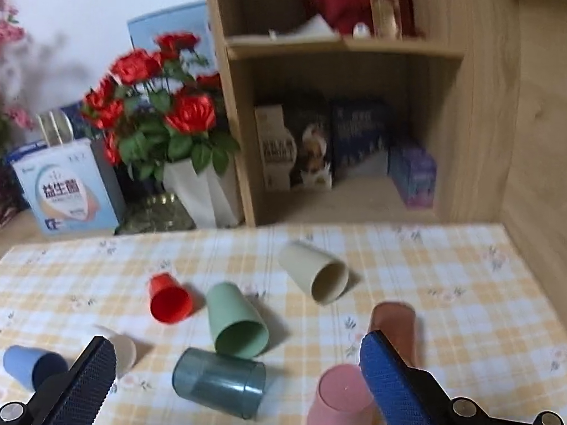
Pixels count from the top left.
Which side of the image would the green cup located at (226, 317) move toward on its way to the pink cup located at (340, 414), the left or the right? right
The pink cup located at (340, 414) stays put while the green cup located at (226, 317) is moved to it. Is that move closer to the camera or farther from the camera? closer
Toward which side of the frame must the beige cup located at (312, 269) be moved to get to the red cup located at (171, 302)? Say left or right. left
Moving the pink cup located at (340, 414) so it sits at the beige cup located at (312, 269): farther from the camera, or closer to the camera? farther
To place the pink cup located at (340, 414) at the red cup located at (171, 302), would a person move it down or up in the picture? up
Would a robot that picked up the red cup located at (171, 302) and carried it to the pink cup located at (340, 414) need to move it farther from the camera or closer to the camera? closer
